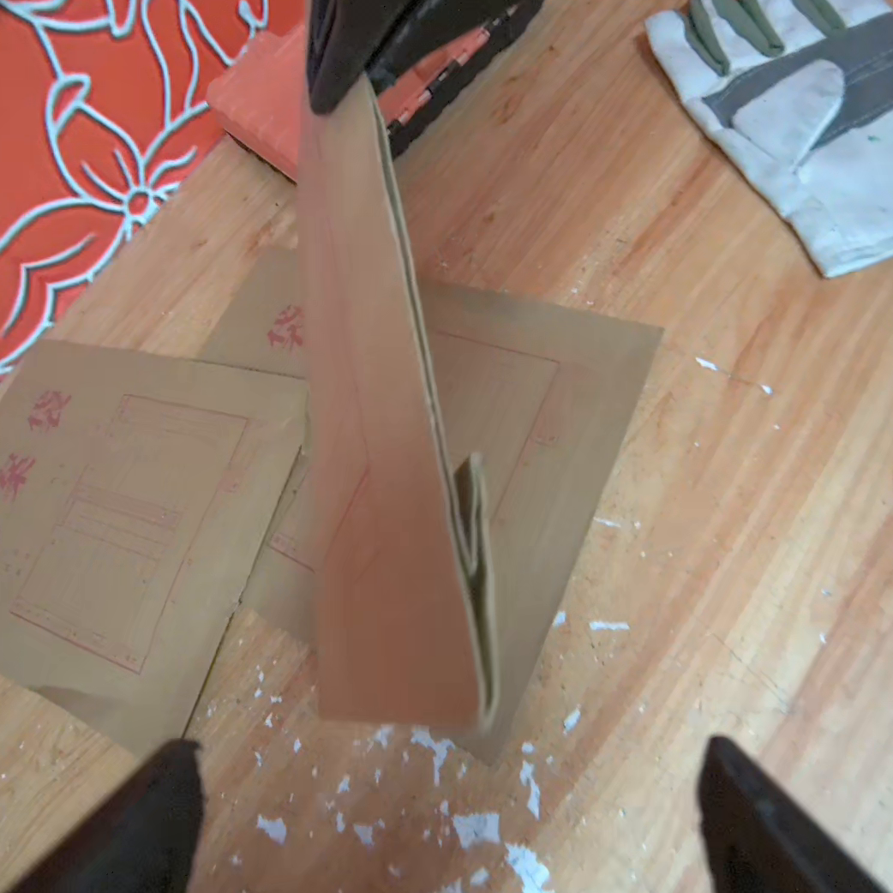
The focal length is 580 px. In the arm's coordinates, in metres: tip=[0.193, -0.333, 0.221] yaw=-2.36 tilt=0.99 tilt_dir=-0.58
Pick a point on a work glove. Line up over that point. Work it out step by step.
Work glove: at (860, 121)
Spot straight below the gripper: (581, 769)
Offset right in the picture: about 0.205 m
Offset up in the picture: about 0.323 m
Picture right, in the arm's axes = (cos(yaw), sin(yaw)) = (cos(-2.36), sin(-2.36)) = (-0.710, -0.704)
Picture up, in the arm's axes = (-sin(yaw), cos(yaw)) = (0.704, -0.710)
Move = offset right * picture right + offset up * picture up = 0.205 * (-0.710, -0.704) + 0.323 * (0.704, -0.710) = (0.082, -0.374) m
Goal = tip + move = (0.193, -0.333) + (0.082, -0.374) = (0.275, -0.707) m
Length of the move = sqrt(0.082^2 + (-0.374)^2) = 0.383 m
Lined up before moving (within 0.02 m)? 0.383 >= 0.02, so no
